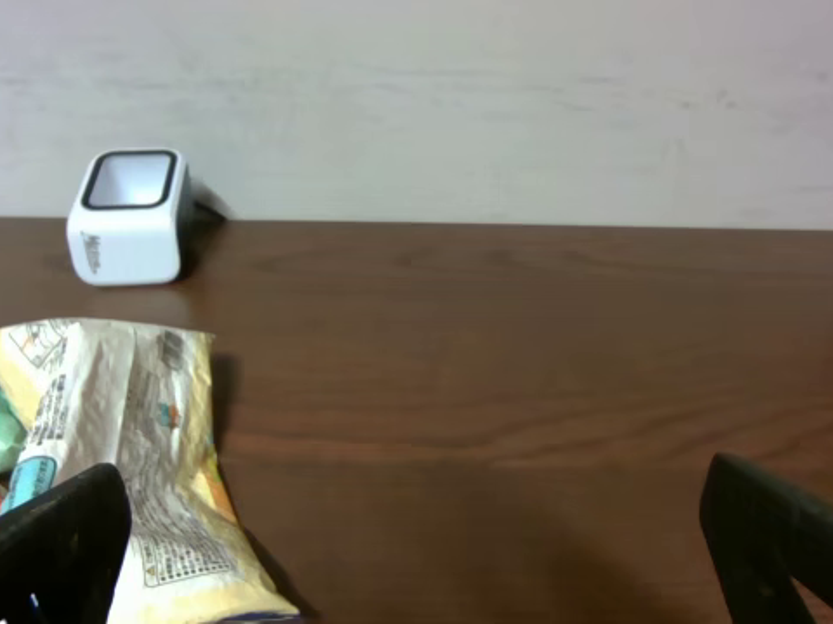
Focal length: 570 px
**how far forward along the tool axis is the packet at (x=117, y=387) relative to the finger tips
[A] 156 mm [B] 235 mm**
A

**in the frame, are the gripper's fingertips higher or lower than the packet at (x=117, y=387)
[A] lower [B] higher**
A

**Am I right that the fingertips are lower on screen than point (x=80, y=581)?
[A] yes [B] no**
B

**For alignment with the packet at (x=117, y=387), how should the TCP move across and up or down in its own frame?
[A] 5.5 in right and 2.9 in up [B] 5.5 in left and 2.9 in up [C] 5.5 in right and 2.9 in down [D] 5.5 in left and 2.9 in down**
D

